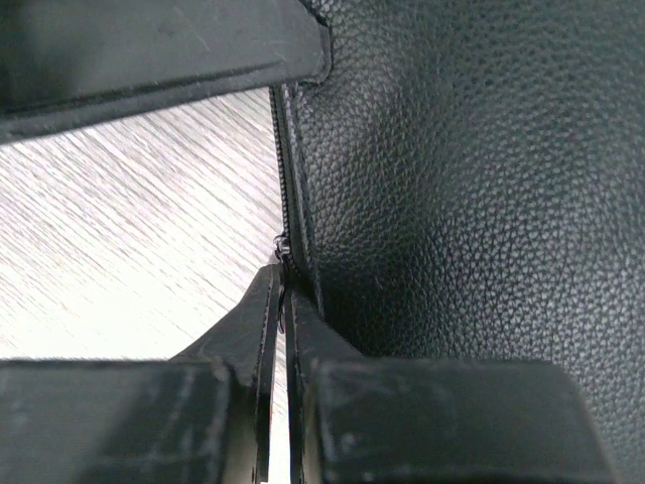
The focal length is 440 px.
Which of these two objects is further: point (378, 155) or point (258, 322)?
point (378, 155)

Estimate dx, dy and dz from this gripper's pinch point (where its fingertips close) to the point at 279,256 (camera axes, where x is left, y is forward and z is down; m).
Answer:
(0.002, -0.002, -0.013)

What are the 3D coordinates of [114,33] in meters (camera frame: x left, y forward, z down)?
(0.039, 0.078, -0.039)

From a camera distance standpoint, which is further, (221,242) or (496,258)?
(221,242)

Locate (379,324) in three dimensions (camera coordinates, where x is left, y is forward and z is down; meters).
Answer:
(-0.017, 0.137, 0.026)

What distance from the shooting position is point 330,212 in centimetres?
12.8

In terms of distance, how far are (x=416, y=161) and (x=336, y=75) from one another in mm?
32

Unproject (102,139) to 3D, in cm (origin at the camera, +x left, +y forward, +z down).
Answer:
(7.9, 15.1, -3.7)

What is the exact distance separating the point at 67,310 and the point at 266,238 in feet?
0.316

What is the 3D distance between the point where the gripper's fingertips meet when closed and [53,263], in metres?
0.099

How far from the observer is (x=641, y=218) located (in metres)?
0.120

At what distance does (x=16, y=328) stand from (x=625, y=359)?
0.230 meters

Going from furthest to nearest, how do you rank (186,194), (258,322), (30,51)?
(186,194), (258,322), (30,51)

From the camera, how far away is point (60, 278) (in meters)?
0.171

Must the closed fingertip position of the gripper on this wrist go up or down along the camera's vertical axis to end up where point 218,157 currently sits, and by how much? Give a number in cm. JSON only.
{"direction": "up", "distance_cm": 4.6}

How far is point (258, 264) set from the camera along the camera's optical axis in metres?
0.152

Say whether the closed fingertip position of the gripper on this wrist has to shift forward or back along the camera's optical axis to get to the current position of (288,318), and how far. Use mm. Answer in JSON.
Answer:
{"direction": "back", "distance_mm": 37}

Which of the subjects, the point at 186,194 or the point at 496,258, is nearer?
the point at 496,258

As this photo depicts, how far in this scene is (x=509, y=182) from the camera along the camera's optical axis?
12.1 cm

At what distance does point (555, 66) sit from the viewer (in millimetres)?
113

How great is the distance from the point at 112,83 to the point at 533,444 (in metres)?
0.085

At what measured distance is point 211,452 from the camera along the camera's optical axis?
0.110 ft

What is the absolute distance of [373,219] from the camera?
0.127 metres

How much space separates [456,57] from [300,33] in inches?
1.63

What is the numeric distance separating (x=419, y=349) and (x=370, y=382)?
0.359 ft

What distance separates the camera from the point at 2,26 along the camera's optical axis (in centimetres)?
6.5

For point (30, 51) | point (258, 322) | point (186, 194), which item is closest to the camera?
point (30, 51)
